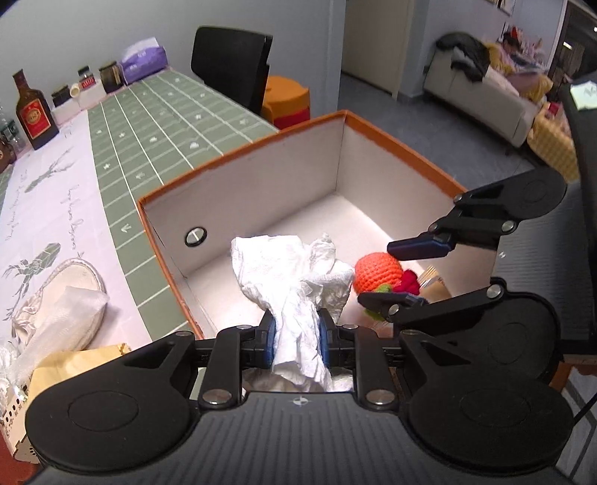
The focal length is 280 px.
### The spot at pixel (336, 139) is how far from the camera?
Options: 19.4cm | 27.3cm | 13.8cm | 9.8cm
27.3cm

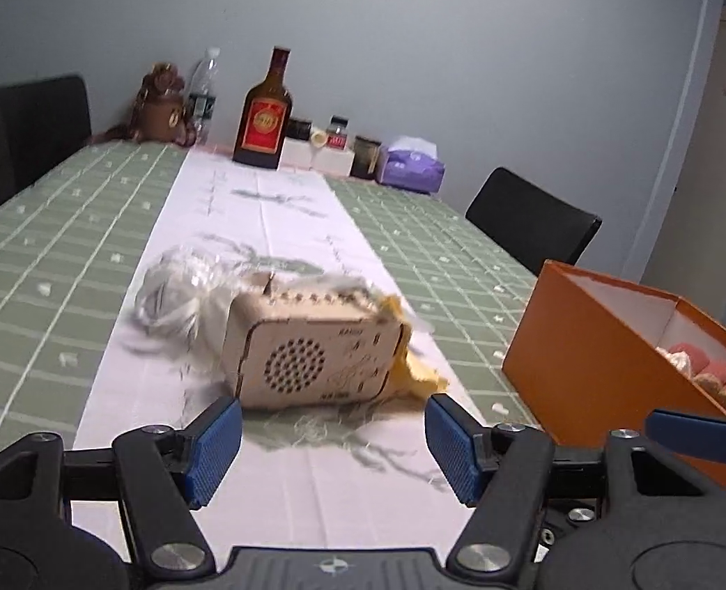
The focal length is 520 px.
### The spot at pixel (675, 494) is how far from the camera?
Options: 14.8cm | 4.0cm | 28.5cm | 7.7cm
7.7cm

